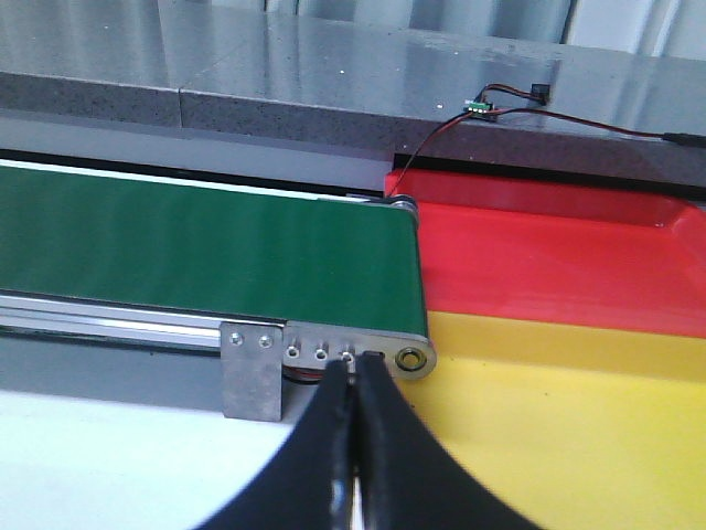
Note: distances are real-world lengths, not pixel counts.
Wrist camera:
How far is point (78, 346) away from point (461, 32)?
0.907 meters.

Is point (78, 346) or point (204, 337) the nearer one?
Point (204, 337).

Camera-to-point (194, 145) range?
0.582 meters.

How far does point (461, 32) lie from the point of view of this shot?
1.028 meters.

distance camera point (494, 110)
0.545 meters.

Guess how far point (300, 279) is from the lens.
0.322 meters.

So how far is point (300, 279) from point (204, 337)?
0.064 meters.

